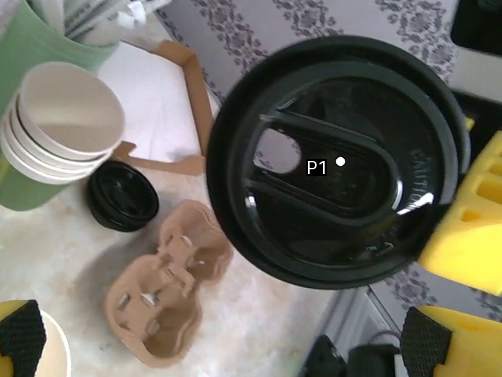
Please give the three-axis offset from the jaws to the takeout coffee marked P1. 0.038 m to the right, then 0.021 m up, then 0.048 m forward
